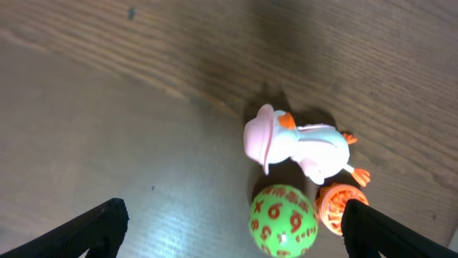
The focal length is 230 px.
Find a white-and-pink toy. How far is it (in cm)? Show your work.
Location: (277, 140)
Edge pixels: (244, 130), (369, 175)
Size in pixels = √((369 − 244)² + (175 − 130)²) = 133 px
Physical size ≈ 13.4 cm
Distance from the camera = focal length × physical size ÷ size in pixels = 230 × 13.4 ÷ 133 = 23.2 cm
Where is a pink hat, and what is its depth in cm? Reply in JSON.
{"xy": [260, 126], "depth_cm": 22.1}
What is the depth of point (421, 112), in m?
0.277
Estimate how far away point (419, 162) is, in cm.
27.4
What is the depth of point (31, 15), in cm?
25.7
